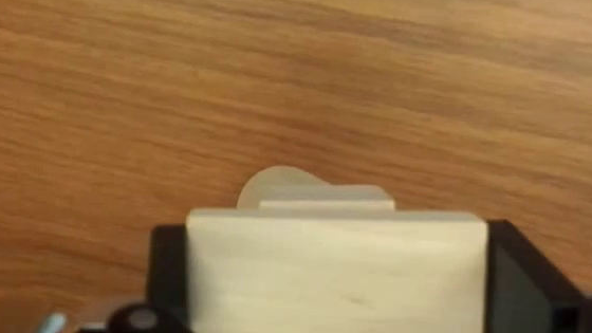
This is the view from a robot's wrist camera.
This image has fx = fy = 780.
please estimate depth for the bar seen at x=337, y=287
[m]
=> approximately 0.165 m
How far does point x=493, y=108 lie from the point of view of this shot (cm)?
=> approximately 27.0 cm
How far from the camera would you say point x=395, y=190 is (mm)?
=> approximately 274 mm
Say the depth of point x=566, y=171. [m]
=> approximately 0.271 m
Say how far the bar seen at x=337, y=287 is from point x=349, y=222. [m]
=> approximately 0.014 m
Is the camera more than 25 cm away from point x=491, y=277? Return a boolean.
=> false
